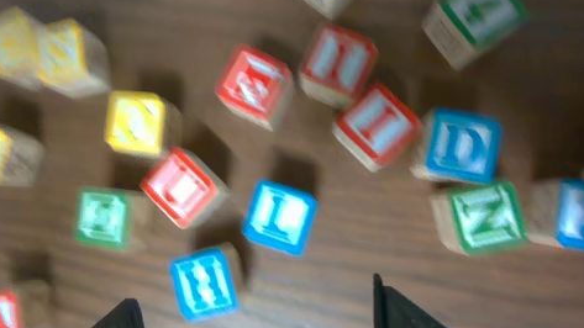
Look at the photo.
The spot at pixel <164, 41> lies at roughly 9.8 in from the camera.
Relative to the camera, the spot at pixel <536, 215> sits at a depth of 8.2 in.
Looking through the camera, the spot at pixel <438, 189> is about 9.0 in away.
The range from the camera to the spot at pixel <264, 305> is 9.0 in.
